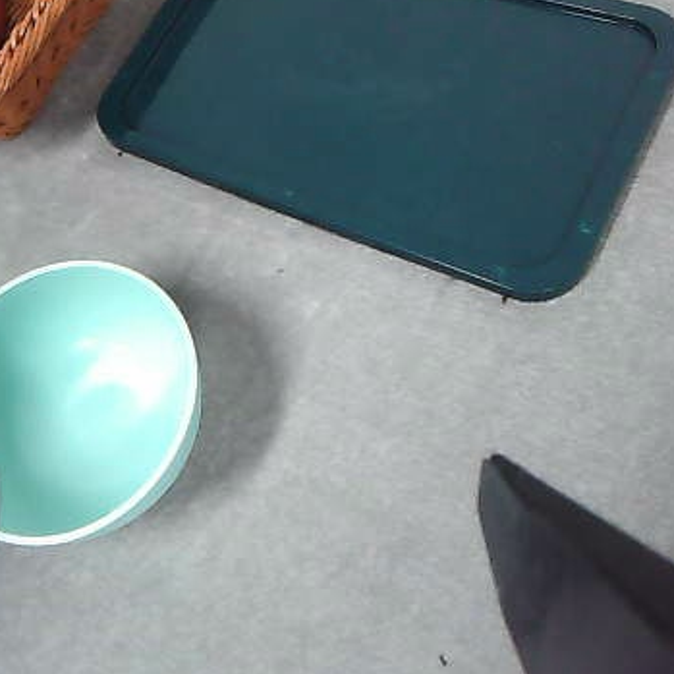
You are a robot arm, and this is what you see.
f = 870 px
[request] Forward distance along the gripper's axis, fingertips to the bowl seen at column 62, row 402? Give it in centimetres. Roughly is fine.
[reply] 25 centimetres
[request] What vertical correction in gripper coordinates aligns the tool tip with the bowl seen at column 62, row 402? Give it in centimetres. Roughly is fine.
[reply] down by 13 centimetres
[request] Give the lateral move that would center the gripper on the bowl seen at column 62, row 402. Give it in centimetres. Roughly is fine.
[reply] left by 8 centimetres
